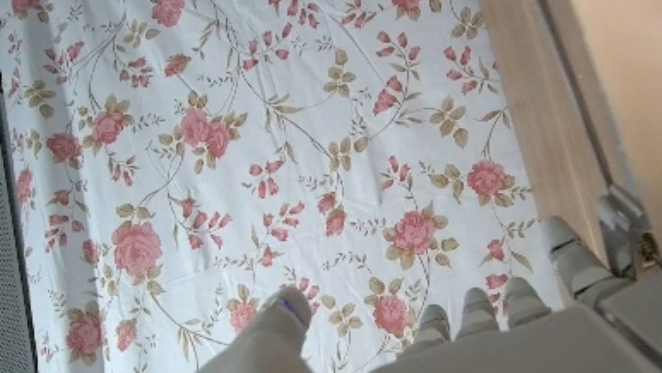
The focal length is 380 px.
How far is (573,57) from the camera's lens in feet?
0.872

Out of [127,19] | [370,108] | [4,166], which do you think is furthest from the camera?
[4,166]

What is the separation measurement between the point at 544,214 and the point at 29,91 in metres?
0.883

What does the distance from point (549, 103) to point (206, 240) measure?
0.507 metres

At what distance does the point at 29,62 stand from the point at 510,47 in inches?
32.87

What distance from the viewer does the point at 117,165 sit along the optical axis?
69.3 cm

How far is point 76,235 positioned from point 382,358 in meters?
0.564

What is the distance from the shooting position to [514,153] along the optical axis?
490 mm

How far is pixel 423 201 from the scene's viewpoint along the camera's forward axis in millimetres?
519

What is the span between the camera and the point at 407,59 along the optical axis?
0.568 metres

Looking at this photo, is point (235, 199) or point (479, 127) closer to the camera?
point (479, 127)

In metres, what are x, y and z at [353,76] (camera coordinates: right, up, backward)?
(0.038, 0.149, -0.592)

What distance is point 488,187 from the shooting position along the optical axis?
19.43 inches

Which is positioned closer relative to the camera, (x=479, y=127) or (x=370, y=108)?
(x=479, y=127)

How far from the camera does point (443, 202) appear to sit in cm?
50.9

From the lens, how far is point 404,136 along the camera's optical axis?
54.7cm

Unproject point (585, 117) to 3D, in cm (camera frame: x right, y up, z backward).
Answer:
(18.9, 4.7, -26.6)

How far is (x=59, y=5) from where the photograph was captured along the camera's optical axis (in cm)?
80.6

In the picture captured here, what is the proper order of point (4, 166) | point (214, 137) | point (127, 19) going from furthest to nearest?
point (4, 166)
point (127, 19)
point (214, 137)

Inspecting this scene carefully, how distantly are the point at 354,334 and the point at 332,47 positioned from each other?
39.7cm

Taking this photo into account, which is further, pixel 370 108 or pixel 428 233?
pixel 370 108

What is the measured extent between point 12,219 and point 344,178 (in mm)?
1436

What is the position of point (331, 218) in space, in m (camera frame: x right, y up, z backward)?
(0.003, -0.044, -0.560)
